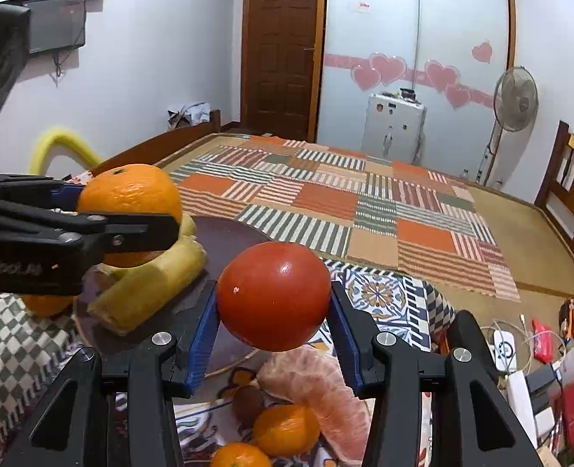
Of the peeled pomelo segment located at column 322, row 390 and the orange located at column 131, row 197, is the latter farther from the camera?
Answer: No
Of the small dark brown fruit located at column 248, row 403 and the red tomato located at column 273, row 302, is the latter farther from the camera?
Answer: No
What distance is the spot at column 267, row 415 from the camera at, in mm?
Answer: 122 millimetres
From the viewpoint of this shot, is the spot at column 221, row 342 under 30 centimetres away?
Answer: Yes
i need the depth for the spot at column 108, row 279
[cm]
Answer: 17.9 centimetres
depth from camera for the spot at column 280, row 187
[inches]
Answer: 32.9 inches
